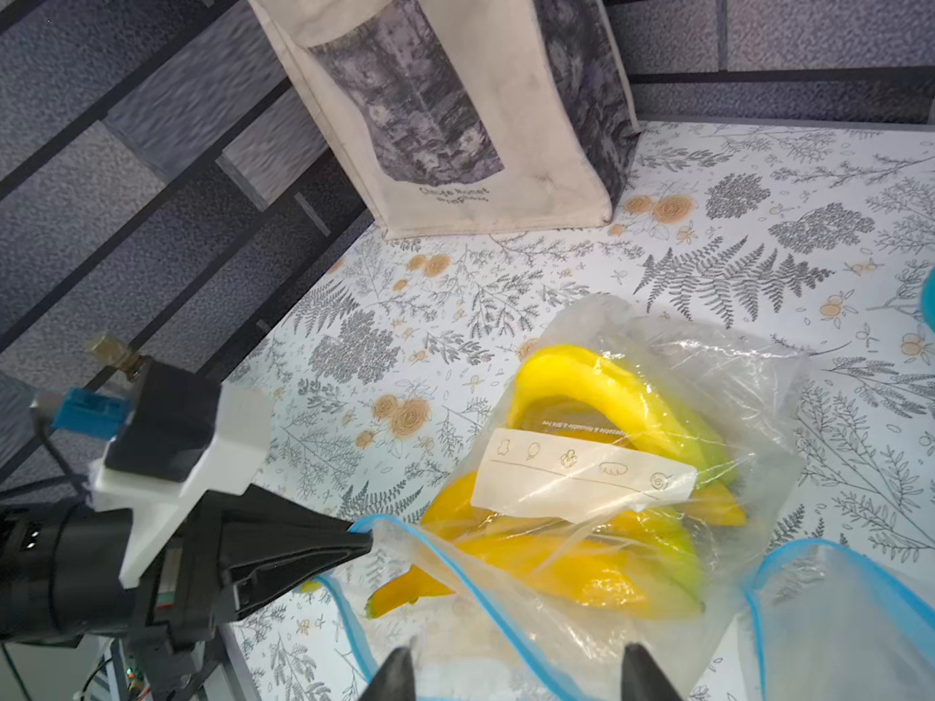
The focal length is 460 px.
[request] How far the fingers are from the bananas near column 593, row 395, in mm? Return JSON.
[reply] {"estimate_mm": 224}
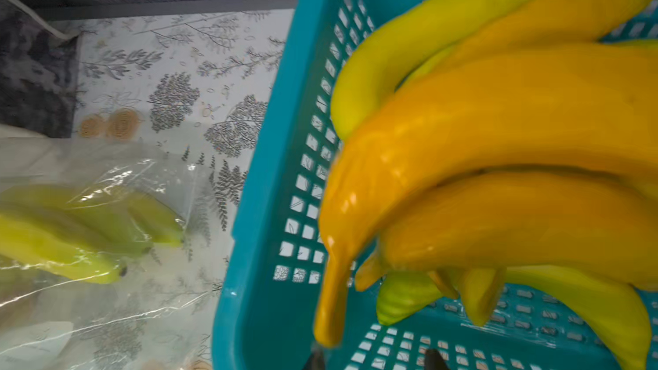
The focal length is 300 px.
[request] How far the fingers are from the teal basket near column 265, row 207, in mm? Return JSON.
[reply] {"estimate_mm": 75}
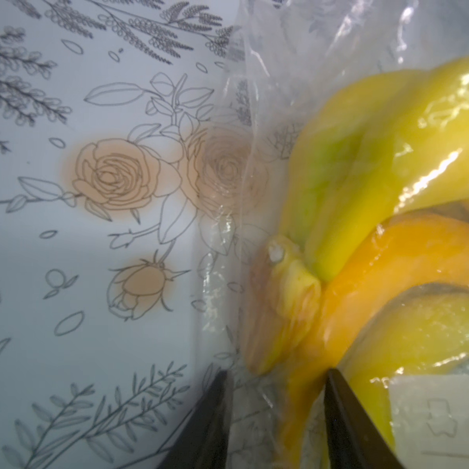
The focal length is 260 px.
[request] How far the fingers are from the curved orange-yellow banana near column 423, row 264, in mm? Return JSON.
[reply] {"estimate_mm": 64}
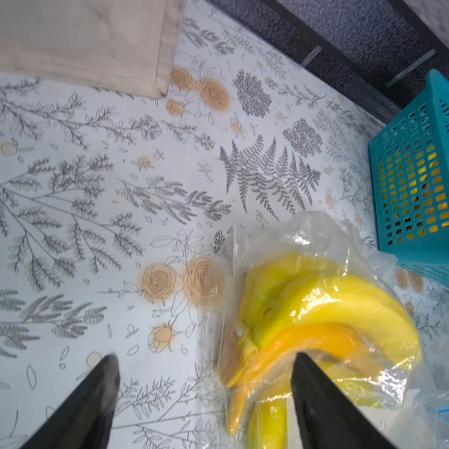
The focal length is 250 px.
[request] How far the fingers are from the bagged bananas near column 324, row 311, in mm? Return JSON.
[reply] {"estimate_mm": 108}
